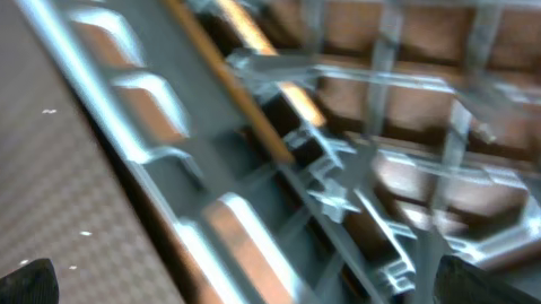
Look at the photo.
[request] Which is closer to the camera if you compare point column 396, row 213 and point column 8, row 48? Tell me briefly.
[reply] Should be point column 396, row 213.
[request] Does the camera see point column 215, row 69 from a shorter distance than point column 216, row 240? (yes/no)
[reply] No
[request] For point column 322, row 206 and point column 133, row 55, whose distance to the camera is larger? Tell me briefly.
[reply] I think point column 322, row 206.
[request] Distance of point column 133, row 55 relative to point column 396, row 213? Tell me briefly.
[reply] 164 mm
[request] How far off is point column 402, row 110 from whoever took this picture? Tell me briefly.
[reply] 197 mm from the camera.
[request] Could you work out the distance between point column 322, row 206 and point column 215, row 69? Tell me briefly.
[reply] It comes to 99 mm.
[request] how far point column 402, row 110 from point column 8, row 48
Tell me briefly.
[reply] Around 324 mm, point to point.
